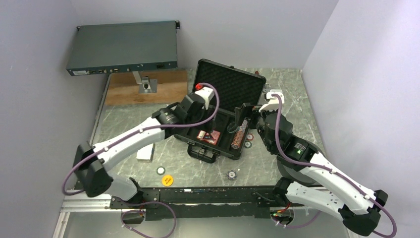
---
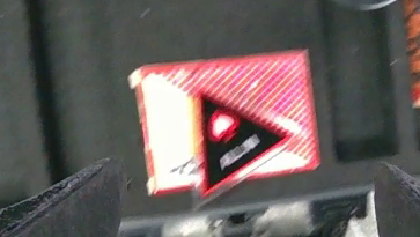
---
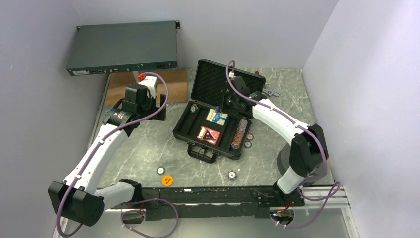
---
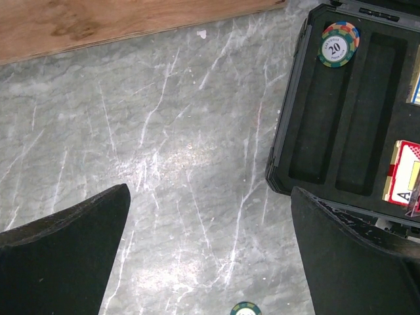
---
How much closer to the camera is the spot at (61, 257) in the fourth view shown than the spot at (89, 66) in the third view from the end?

20.4 centimeters

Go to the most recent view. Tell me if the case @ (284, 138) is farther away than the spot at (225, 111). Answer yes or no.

No

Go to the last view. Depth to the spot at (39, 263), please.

About 7.8 centimeters

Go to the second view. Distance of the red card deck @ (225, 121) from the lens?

About 26.2 centimeters

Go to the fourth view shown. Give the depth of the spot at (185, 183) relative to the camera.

About 35.6 centimeters

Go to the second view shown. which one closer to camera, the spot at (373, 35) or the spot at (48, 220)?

The spot at (48, 220)

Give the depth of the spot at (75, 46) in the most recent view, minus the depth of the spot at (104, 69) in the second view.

6.2 centimeters

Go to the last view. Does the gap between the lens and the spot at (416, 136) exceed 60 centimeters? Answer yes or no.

No

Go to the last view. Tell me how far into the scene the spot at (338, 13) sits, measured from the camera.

About 29.7 centimeters

